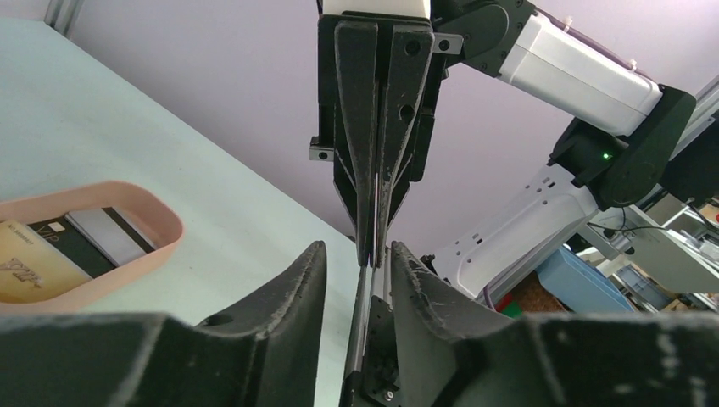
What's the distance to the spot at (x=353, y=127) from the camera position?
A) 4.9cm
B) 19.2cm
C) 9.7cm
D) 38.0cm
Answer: B
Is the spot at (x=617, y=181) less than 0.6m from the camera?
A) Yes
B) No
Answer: A
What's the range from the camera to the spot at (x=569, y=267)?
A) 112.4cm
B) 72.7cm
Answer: B
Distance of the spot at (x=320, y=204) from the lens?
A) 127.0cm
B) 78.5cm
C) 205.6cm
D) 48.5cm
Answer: B
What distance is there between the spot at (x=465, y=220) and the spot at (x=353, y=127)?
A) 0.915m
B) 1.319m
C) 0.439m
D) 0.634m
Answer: D
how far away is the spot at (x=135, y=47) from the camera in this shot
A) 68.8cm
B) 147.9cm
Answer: A
